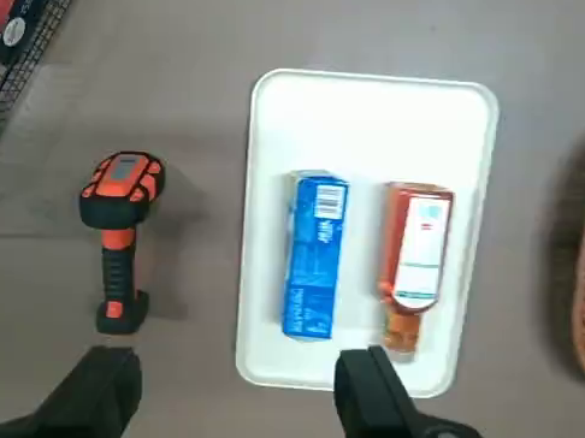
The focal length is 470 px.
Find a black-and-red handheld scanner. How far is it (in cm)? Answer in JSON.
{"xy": [122, 191], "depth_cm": 45.6}
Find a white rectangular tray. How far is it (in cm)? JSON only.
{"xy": [376, 131], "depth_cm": 51.2}
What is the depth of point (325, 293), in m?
0.493
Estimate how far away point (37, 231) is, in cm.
55.5
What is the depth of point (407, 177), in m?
0.521
